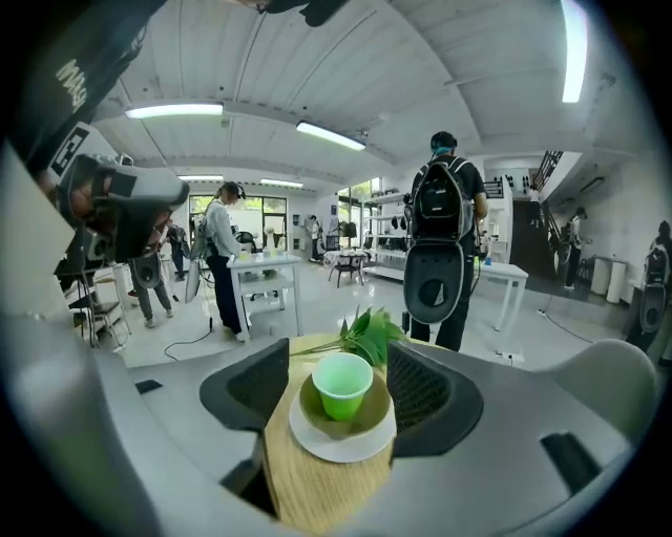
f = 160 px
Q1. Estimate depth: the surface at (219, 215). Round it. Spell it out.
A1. four feet

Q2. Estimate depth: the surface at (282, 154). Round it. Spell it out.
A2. ten feet

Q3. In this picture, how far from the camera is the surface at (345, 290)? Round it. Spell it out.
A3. nine feet

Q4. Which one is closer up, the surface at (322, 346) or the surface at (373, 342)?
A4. the surface at (373, 342)

